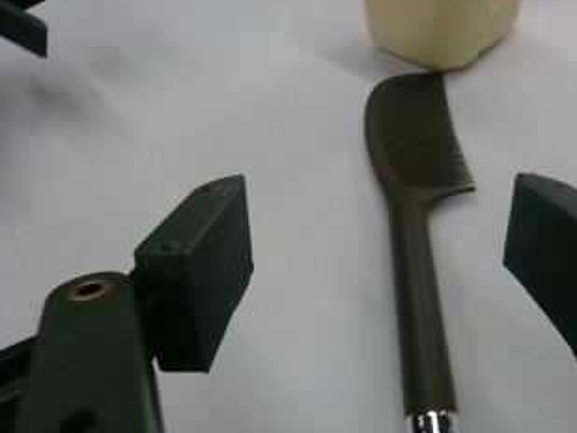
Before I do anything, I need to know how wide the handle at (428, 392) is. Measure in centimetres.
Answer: 1.7 cm
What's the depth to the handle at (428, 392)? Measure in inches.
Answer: 5.5 in
